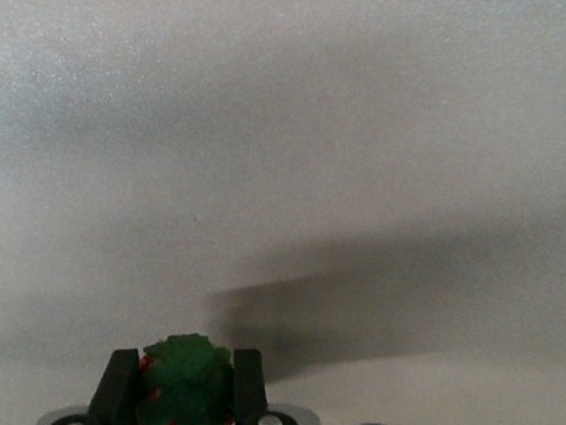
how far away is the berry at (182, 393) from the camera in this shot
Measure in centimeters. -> 14.4 cm from the camera.
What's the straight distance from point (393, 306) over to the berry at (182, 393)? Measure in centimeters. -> It's about 6.7 cm.
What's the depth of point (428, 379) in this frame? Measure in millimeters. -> Depth: 179 mm.
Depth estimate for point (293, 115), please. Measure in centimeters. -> Depth: 15.5 cm.
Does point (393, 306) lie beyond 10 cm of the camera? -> yes
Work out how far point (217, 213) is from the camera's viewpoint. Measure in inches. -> I'd estimate 6.6 in.
